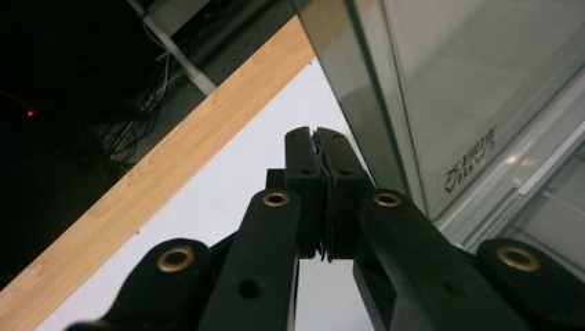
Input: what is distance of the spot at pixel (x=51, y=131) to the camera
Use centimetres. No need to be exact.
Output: 143
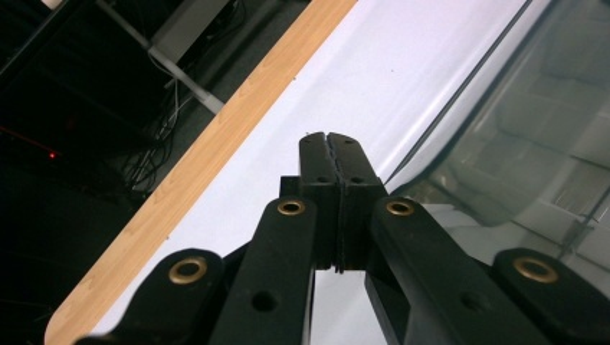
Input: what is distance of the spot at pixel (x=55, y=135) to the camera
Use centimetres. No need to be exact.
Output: 150
